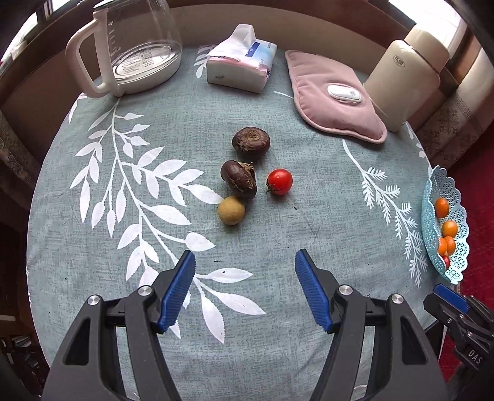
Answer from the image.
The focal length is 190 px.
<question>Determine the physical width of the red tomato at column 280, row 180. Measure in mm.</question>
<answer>Width-wise, the red tomato at column 280, row 180 comes in at 27 mm.</answer>
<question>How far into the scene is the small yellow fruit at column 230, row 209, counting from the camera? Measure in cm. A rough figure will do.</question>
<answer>The camera is separated from the small yellow fruit at column 230, row 209 by 17 cm.</answer>
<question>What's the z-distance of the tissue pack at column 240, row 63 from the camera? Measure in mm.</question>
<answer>The range from the camera to the tissue pack at column 240, row 63 is 219 mm.</answer>
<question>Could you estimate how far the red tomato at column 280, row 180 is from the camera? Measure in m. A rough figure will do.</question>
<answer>The distance between the lens and the red tomato at column 280, row 180 is 0.19 m.</answer>
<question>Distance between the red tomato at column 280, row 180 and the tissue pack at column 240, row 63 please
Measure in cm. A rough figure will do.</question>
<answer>A string stretched from the red tomato at column 280, row 180 to the tissue pack at column 240, row 63 would measure 19 cm.</answer>
